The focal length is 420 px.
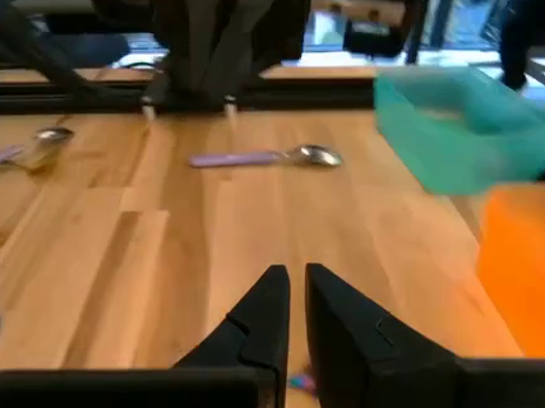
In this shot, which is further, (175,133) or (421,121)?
(175,133)

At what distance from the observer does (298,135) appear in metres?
0.507

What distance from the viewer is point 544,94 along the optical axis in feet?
9.232

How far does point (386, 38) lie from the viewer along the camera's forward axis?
232 millimetres

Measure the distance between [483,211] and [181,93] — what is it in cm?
38.6

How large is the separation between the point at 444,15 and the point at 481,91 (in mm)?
3275

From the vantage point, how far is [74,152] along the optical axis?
1.524ft

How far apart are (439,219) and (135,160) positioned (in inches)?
12.41

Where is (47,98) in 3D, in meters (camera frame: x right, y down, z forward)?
(-0.300, -0.141, 0.543)

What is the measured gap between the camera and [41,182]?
0.412 metres

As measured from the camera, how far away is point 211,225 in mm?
363

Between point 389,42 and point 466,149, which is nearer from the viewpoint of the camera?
point 389,42

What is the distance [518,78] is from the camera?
2726 mm

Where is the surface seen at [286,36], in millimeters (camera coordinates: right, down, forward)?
(7, -89, 221)

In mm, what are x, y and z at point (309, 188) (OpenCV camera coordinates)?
(36, -16, 414)

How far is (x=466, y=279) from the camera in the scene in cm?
31.7

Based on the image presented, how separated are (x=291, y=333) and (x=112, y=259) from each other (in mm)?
155

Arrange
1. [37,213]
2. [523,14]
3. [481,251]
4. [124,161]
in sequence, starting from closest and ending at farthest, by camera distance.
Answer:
[481,251] < [37,213] < [124,161] < [523,14]

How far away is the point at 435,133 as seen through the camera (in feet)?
1.260

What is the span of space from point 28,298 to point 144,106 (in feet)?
1.008

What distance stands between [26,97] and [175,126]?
0.216m

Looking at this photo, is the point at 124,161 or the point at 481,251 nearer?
the point at 481,251

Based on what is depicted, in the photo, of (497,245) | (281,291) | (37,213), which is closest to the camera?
(281,291)
